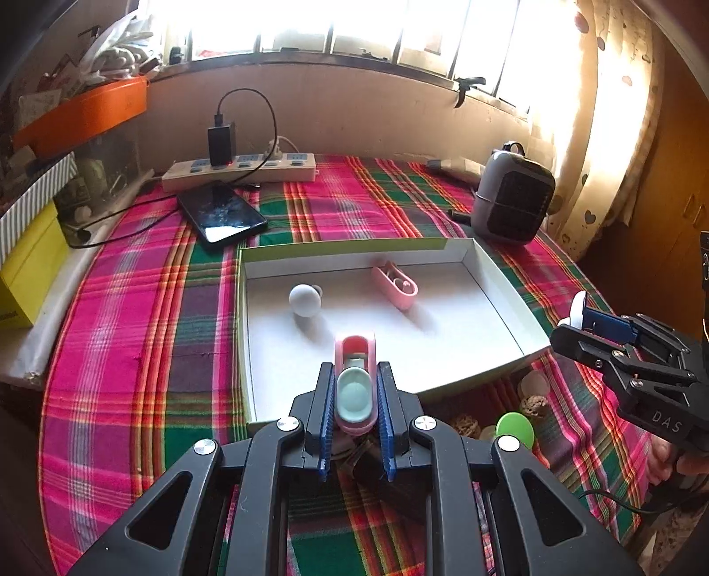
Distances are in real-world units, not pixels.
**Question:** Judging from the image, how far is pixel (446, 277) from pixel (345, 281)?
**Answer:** 4.4 inches.

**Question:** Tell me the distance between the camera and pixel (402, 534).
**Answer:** 4.7 inches.

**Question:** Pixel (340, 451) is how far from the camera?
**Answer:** 5.7 inches.

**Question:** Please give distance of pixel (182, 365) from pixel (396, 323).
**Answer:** 6.9 inches.

